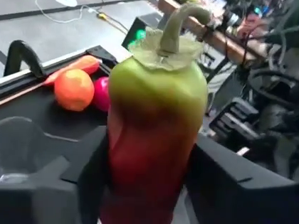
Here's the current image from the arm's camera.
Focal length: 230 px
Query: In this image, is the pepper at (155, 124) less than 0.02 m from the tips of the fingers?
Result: no
